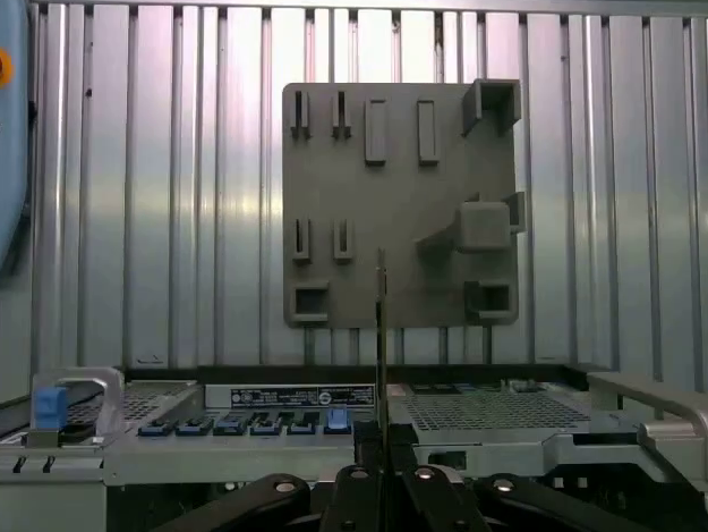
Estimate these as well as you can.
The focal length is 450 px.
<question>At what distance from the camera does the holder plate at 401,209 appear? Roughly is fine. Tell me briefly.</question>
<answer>I'd say 40cm.</answer>
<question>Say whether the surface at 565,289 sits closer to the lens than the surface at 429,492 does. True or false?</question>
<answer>False.</answer>
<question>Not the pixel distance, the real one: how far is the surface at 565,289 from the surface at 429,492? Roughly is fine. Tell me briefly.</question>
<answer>Around 35cm.</answer>
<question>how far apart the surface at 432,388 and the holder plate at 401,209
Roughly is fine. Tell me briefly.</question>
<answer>Somewhere around 15cm.</answer>
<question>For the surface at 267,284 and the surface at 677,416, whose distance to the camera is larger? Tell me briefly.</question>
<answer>I think the surface at 267,284.</answer>
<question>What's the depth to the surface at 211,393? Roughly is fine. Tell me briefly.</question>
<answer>Close to 37cm.</answer>
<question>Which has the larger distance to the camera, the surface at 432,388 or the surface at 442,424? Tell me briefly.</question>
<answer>My answer is the surface at 432,388.</answer>
